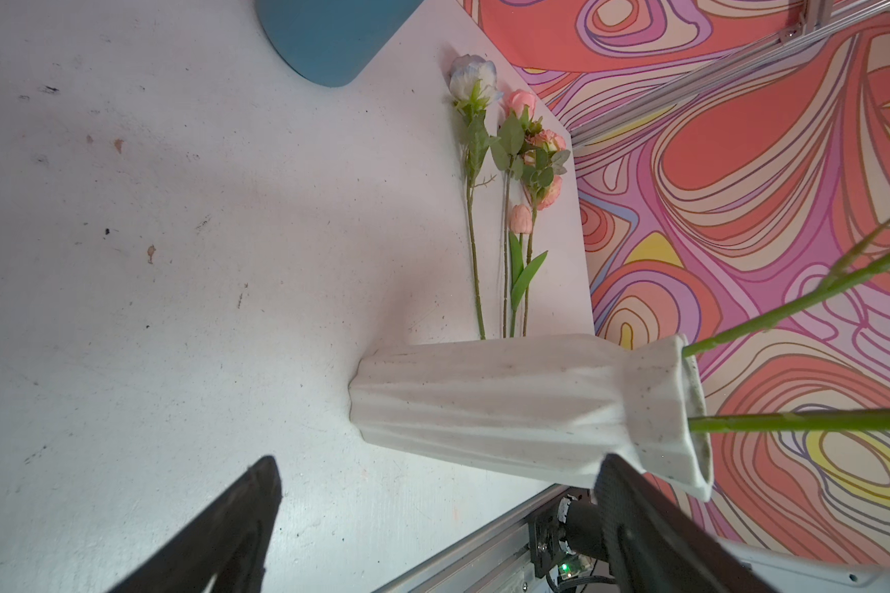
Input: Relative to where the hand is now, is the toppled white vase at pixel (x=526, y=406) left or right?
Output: Right
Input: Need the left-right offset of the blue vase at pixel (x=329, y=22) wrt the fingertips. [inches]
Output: Left by 3.3 inches
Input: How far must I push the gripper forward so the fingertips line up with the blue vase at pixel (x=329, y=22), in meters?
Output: 0.257 meters
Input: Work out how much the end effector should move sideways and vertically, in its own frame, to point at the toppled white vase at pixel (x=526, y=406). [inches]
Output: Right by 1.8 inches, then down by 1.9 inches
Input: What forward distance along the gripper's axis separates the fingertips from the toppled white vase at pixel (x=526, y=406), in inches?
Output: 2.8 inches
